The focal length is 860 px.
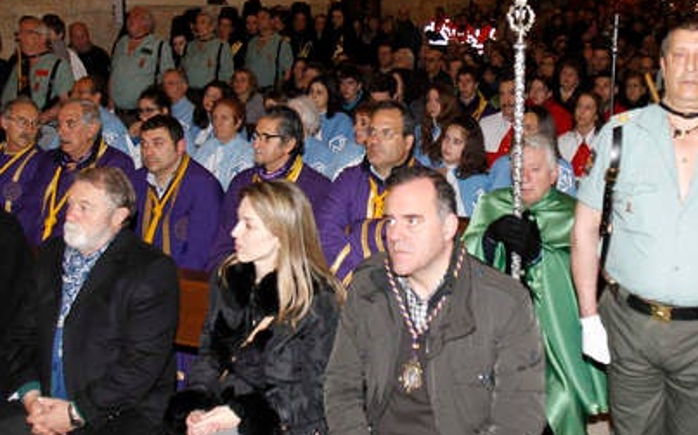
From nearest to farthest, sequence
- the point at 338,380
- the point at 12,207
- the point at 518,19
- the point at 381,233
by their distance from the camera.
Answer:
the point at 338,380 < the point at 518,19 < the point at 381,233 < the point at 12,207

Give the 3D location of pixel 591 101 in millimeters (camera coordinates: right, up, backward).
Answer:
(1867, 893, -6498)

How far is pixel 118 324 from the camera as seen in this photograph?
10.5 feet

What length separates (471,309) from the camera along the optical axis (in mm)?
2610

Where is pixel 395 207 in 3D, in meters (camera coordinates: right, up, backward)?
(0.14, 0.03, -2.58)

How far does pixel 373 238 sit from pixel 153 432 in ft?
4.54

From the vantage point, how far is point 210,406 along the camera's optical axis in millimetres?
3064

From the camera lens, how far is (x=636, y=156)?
2.85 meters

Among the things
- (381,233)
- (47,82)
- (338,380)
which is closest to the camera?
(338,380)

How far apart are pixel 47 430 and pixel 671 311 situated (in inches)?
87.2

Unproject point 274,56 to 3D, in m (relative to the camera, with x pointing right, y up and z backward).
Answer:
(-0.92, 2.01, -10.78)

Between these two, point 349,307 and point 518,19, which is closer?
point 349,307

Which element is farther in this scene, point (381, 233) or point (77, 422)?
point (381, 233)

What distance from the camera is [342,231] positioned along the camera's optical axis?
432 centimetres

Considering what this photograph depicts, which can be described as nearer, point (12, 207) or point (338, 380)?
point (338, 380)

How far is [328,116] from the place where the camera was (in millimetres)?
7286

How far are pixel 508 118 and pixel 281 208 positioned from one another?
12.0ft

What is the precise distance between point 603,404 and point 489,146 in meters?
3.41

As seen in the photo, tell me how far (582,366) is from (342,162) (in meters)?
3.49

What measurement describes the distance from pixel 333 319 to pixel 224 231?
5.88 ft

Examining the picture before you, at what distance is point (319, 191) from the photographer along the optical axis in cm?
476

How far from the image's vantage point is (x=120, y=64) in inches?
360

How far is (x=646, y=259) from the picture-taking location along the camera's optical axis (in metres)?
2.82
